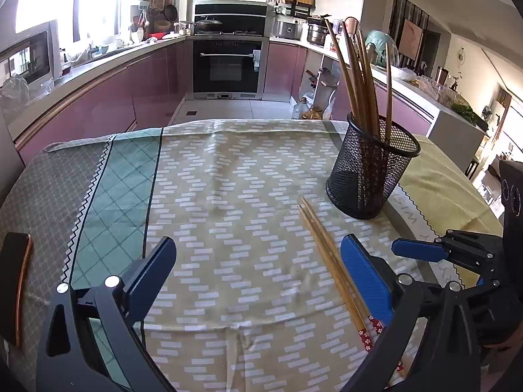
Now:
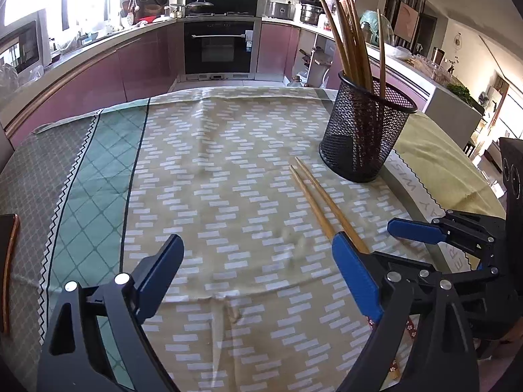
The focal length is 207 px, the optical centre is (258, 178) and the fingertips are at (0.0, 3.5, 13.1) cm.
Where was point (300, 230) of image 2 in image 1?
[306, 268]
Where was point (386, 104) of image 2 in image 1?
[391, 151]
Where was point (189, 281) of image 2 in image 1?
[206, 313]
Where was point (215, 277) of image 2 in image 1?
[230, 309]
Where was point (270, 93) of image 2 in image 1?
[279, 127]
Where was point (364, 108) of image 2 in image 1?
[370, 150]
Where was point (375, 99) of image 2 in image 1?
[380, 146]
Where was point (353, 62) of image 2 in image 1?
[361, 101]
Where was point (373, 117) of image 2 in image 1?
[379, 159]
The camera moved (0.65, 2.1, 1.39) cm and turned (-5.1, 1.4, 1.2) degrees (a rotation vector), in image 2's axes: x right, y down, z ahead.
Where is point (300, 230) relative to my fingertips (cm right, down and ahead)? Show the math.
Match in image 1: (306, 268)
Lens distortion: too large to triangulate
Depth by eye ~ 16.0 cm
Right of the camera ~ 3.4 cm
Down from the camera ~ 4.2 cm
Offset = (right, down, depth) - fingertips = (3.4, 4.2, 16.0) - (0.0, 3.5, 13.1) = (3.4, 0.7, 2.9) cm
Between the fingers? no
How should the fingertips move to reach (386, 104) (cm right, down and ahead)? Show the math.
Match in image 1: (391, 151)
Lens distortion: too large to triangulate
Depth by eye ~ 13.8 cm
Right of the camera ~ 10.6 cm
Down from the camera ~ -6.1 cm
Offset = (right, down, depth) - fingertips = (10.6, -6.1, 13.8) - (0.0, 3.5, 13.1) = (10.6, -9.6, 0.7) cm
Between the fingers? no
